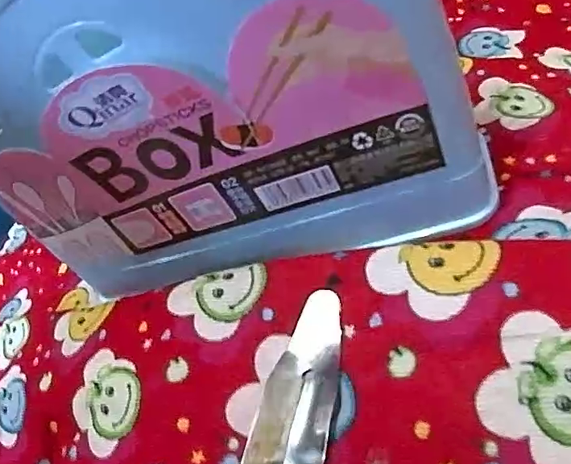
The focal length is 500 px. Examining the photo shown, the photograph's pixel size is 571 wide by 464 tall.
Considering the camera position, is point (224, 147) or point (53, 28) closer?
point (53, 28)

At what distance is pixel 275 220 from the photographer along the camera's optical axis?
17.4 cm

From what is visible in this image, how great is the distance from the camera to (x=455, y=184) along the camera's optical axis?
0.159 metres

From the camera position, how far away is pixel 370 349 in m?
0.135

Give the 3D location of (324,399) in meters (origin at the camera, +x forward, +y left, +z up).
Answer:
(0.127, -0.010, -0.045)

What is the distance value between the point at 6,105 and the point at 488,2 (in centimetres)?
26.8

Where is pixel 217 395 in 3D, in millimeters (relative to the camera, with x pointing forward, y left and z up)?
(145, 21, -50)

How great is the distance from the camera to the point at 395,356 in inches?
5.11

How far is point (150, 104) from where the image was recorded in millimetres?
141

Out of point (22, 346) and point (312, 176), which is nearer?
point (312, 176)

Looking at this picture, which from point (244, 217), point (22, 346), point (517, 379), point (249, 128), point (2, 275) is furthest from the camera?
point (2, 275)

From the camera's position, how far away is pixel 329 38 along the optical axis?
0.414 ft

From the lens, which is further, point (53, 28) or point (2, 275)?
point (2, 275)

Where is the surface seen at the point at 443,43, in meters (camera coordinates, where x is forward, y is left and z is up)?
(0.130, -0.043, 0.057)

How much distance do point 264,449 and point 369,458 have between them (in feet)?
0.093

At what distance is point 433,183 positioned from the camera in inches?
6.24

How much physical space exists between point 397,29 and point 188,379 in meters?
0.123

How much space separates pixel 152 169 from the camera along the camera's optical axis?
0.161 metres

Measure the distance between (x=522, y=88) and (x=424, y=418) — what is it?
0.170 metres

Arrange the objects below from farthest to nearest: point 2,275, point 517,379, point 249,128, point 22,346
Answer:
point 2,275, point 22,346, point 249,128, point 517,379

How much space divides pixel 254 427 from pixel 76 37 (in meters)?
0.123

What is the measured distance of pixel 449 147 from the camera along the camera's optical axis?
0.150 meters

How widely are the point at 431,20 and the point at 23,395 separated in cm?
21.2
